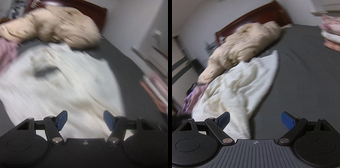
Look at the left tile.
What's the distance to the white ribbed garment near 60,82 from the camera position (mm)? 293
Quick one: depth of the beige patterned garment near 53,27 (mm)? 532
Estimate the distance that separates the beige patterned garment near 53,27 and the spot at pixel 116,84. In mm, please. 531
Between the white ribbed garment near 60,82 and the spot at pixel 73,141, what's the distance (mm)? 246
camera to the spot at pixel 92,119 distance pls
In mm, please. 239
Report the depth value at the spot at pixel 55,23. In mm, please. 531
